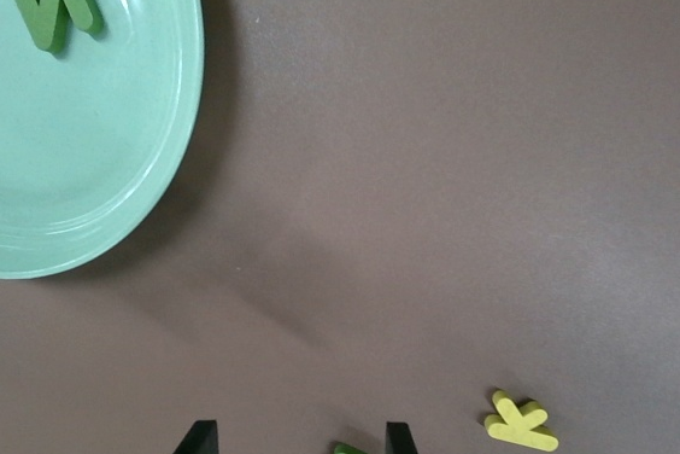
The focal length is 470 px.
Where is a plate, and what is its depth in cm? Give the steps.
Pixel: (64, 145)
Edges: (71, 23), (71, 267)
Size in pixels = 267 − 23 = 244 px
True size ≈ 10.6 cm
Distance = focal length × true size / size in pixels = 470 × 10.6 / 244 = 20.4 cm
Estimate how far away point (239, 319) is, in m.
0.231
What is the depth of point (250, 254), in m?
0.222
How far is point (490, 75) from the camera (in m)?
0.192
